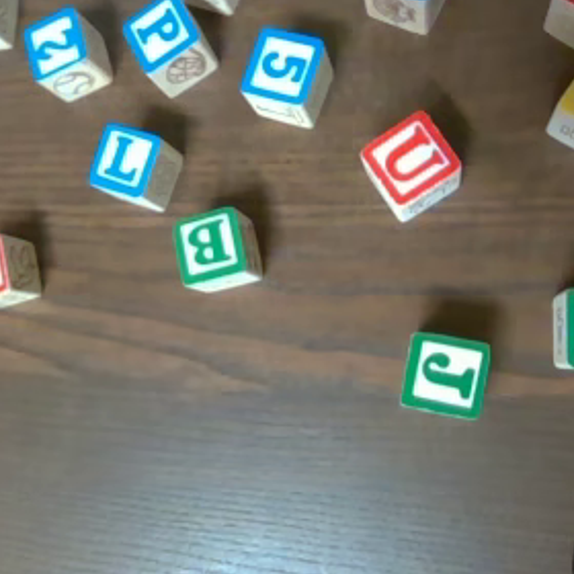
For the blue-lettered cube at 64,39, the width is 3.9 cm.
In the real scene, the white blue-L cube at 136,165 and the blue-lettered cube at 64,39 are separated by 7.7 cm, point to point.
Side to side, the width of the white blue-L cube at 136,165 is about 3.9 cm.
